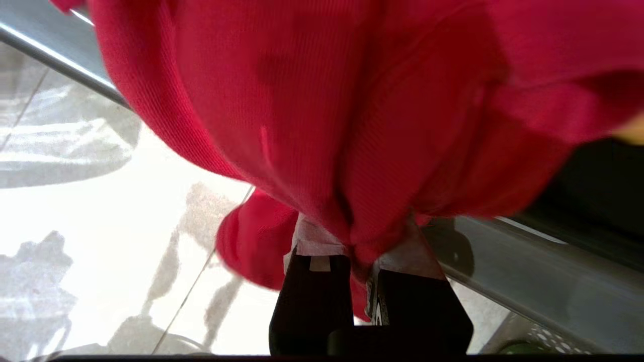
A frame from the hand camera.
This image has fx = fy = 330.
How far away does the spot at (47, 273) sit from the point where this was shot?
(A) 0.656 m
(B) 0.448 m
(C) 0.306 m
(B) 0.448 m
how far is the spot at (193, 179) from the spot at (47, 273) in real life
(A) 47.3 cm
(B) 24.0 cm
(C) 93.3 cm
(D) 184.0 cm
(B) 24.0 cm
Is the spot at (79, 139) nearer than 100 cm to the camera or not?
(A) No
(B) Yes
(B) Yes
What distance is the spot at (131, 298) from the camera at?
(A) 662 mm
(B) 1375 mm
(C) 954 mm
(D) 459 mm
(D) 459 mm
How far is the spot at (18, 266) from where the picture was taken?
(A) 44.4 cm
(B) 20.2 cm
(A) 44.4 cm
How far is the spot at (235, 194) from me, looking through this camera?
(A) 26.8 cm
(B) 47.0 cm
(B) 47.0 cm
